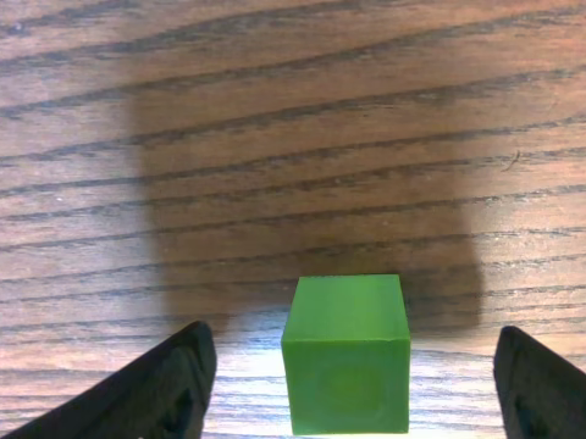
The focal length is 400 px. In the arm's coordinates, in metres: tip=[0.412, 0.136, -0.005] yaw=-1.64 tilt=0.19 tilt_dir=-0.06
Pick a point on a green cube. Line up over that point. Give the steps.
Green cube: at (344, 354)
Going straight down, the gripper lands at: (353, 346)
Gap right in the picture: about -0.002 m
Gap up in the picture: about 0.010 m
Picture right, in the arm's axes = (cos(yaw), sin(yaw)) = (cos(-1.64), sin(-1.64)) = (-0.069, -0.998)
Picture up, in the arm's axes = (-sin(yaw), cos(yaw)) = (0.998, -0.069)
Move = gap right * picture right + gap up * picture up = -0.002 * (-0.069, -0.998) + 0.010 * (0.998, -0.069) = (0.010, 0.001) m
New position = tip + move = (0.412, 0.136) + (0.010, 0.001) = (0.422, 0.137) m
Distance to move = sqrt(0.010^2 + 0.001^2) = 0.010 m
Lined up to begin with (within 0.02 m)? 0.010 < 0.02, so yes
